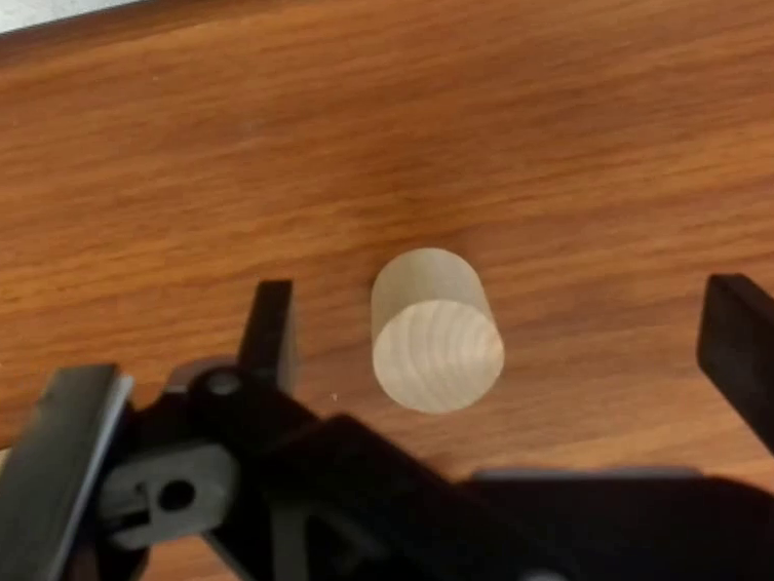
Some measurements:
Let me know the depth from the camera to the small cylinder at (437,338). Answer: roughly 0.158 m
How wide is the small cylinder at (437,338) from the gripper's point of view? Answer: roughly 0.027 m
